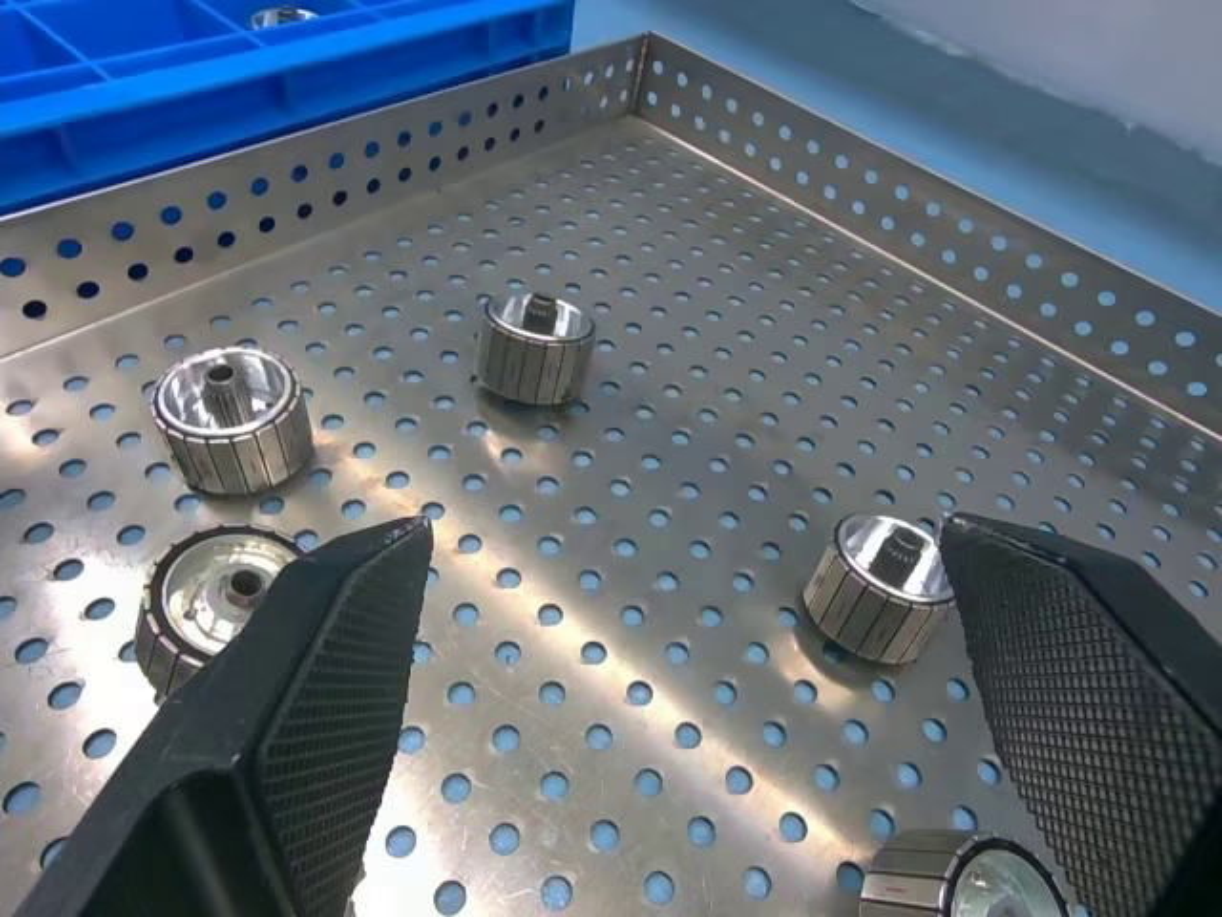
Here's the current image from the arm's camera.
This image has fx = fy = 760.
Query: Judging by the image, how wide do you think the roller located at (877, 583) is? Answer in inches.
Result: The roller located at (877, 583): about 1.3 inches.
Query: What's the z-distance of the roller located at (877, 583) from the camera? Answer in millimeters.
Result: That's 198 millimeters.
